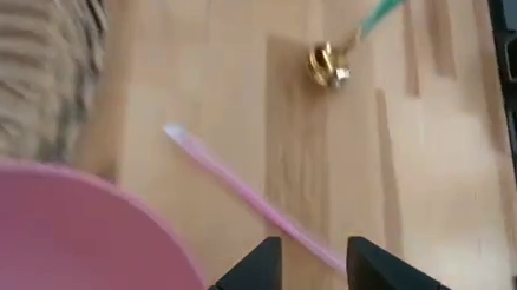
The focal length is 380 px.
- range to the pink stick at (256, 198) from gripper tips: 0.132 metres
